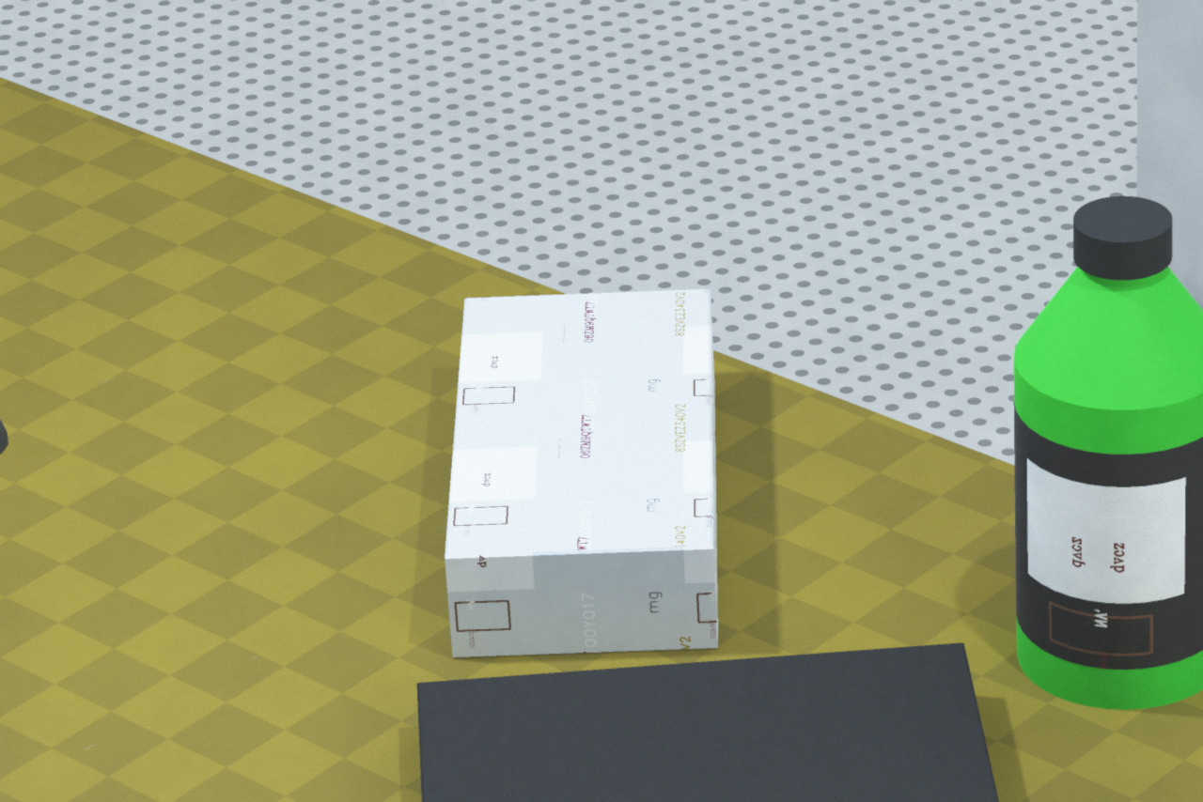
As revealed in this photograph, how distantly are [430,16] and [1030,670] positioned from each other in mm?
2416

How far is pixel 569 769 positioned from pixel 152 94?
2.39 m

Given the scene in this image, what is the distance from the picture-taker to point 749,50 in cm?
383.9

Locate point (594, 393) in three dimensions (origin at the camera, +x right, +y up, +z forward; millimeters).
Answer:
(-2, 2, 1648)

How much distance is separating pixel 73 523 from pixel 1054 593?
350 millimetres

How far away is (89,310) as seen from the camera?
1798 millimetres

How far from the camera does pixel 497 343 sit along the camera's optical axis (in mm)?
1681

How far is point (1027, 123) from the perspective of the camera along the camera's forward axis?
3706 mm

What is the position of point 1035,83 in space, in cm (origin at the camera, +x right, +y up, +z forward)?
(33.2, 24.4, 376.4)

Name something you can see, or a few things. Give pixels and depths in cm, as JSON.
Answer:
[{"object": "bottle", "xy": [1112, 470], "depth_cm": 149.5}]

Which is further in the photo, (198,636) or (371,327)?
(371,327)

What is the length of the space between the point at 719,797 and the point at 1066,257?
6.828ft

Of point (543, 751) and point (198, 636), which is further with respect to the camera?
point (198, 636)

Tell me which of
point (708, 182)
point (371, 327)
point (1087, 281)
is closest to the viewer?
point (1087, 281)

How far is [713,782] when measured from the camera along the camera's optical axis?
1.48 meters

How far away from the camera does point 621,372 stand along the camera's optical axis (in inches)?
65.33

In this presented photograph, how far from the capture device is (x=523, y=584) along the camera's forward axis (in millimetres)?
1568

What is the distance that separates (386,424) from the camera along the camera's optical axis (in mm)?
1715
